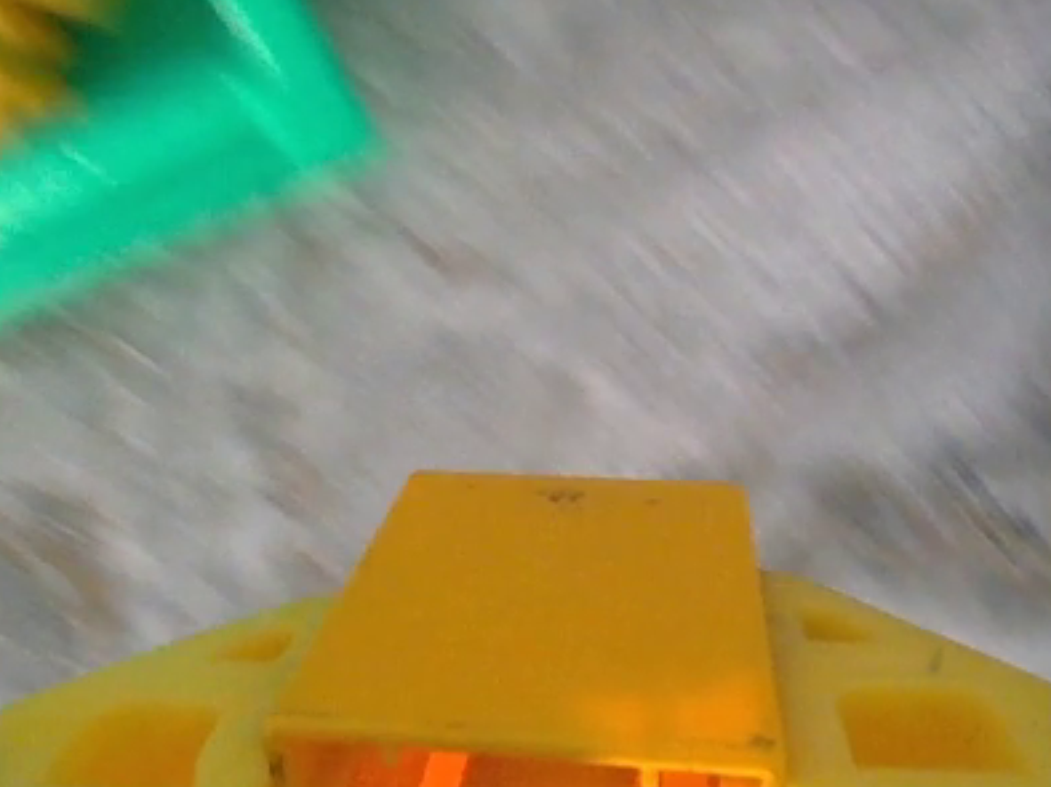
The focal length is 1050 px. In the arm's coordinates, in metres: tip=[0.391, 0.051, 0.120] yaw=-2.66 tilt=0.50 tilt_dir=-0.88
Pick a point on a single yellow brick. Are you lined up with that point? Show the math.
Single yellow brick: at (542, 606)
Spot straight below the gripper: (530, 641)
Gap right in the picture ≈ 0.004 m
Gap up in the picture ≈ 0.009 m
Picture right, in the arm's axes = (cos(yaw), sin(yaw)) = (cos(-2.66), sin(-2.66)) = (-0.886, -0.463)
Picture up, in the arm's axes = (-sin(yaw), cos(yaw)) = (0.463, -0.886)
Move = gap right × picture right + gap up × picture up = 0.004 × (-0.886, -0.463) + 0.009 × (0.463, -0.886) = (0.001, -0.010) m
Target = tip + move = (0.391, 0.051) + (0.001, -0.010) = (0.392, 0.041) m
Length of the move = √(0.001² + (-0.010)²) = 0.010 m
Lined up (within 0.02 m)? 0.010 < 0.02, so yes
